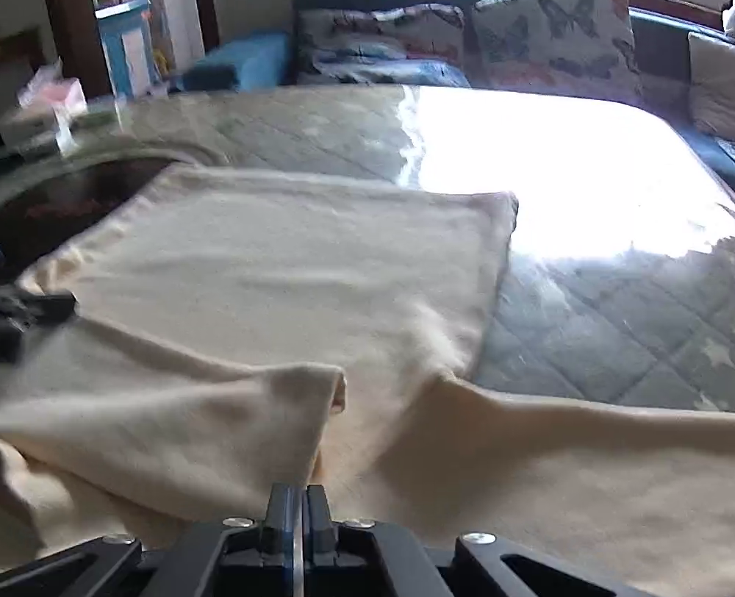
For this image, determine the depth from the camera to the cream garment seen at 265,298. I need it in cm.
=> 28.5
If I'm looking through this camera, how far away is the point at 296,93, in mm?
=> 652
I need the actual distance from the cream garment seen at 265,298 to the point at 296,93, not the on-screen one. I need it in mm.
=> 451
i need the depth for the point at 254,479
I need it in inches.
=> 6.8
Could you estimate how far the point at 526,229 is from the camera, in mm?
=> 354
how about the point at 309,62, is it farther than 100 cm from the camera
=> Yep.
